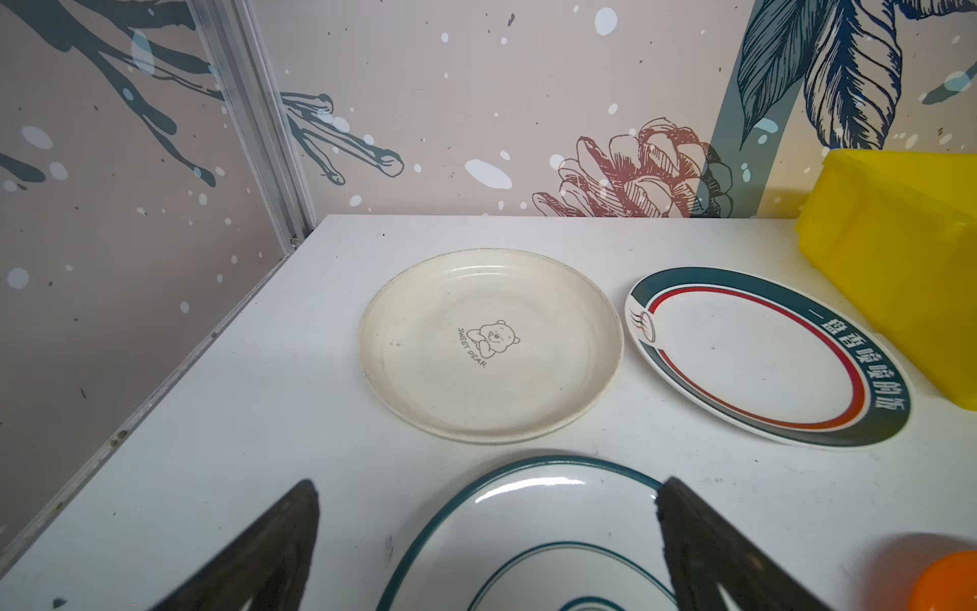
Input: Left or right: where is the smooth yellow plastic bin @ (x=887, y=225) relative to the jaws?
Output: right
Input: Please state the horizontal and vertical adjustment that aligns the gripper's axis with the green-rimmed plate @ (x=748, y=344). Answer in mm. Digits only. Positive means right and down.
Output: 213, 67
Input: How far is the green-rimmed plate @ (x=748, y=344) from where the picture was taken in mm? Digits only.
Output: 276
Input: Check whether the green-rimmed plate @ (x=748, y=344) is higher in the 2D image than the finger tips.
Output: yes
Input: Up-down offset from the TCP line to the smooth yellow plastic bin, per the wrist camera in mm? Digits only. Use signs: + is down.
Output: -12
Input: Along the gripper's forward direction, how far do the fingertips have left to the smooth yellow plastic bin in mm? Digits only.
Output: 206
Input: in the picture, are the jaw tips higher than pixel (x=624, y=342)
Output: no
